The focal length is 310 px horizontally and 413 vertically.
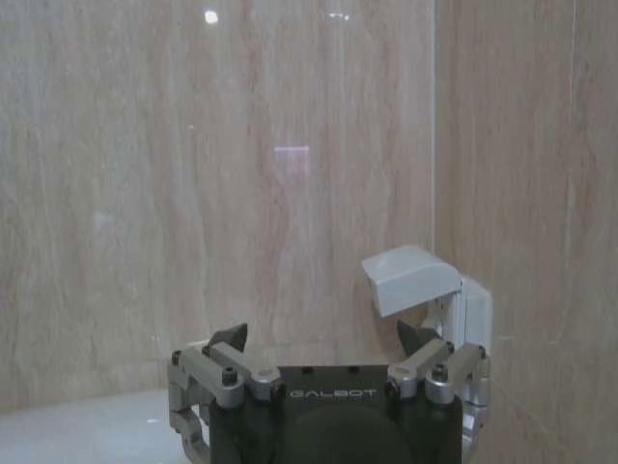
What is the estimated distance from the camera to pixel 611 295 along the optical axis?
0.815ft

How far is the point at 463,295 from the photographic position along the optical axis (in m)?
0.38

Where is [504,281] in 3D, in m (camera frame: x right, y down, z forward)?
(0.232, 0.041, 0.366)

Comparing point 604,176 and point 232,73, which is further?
point 232,73

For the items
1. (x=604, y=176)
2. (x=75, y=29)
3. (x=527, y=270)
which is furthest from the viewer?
(x=75, y=29)

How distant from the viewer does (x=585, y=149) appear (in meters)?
0.26

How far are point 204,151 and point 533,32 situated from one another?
39.3 cm

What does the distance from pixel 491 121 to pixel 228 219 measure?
353 mm

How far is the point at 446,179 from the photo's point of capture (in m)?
0.46

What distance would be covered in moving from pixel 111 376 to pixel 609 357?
555 millimetres

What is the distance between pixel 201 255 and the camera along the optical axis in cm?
42.4

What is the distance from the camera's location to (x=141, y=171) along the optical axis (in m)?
0.41

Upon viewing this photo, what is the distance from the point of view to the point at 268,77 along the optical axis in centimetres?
41.9

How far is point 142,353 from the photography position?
42.8 cm

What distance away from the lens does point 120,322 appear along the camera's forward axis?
1.393ft

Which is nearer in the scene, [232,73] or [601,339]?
[601,339]

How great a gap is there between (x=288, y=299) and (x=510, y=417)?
11.74 inches

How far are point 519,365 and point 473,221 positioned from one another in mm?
147

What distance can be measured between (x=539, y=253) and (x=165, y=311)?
1.502 ft

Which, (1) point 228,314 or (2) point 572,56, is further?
(1) point 228,314

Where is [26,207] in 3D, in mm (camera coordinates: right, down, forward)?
(-384, -29, 413)

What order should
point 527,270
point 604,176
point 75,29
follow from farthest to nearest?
point 75,29 → point 527,270 → point 604,176

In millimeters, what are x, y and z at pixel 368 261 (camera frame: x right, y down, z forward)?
(80, 26, 429)
